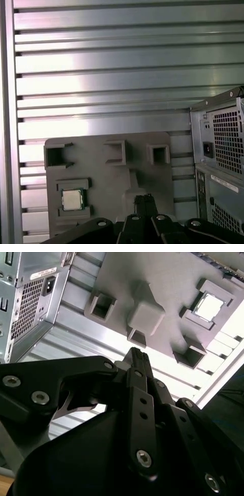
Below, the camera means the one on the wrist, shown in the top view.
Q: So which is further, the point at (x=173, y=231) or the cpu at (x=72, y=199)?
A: cpu at (x=72, y=199)
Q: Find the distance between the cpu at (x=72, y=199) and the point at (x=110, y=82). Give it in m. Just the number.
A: 0.211
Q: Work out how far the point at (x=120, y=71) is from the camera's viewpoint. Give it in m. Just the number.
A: 0.366
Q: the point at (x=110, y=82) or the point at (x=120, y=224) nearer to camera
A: point at (x=120, y=224)
